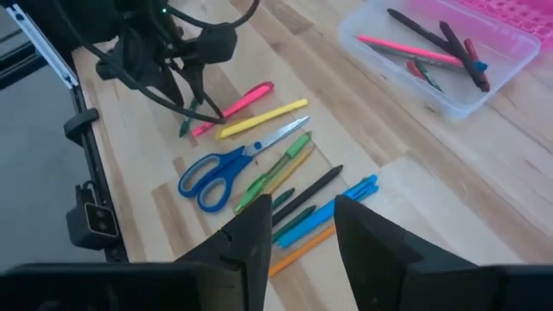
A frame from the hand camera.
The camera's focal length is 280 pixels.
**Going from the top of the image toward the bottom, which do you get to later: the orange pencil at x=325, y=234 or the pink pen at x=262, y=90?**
the orange pencil

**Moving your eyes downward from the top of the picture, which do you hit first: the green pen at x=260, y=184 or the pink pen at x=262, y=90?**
the pink pen

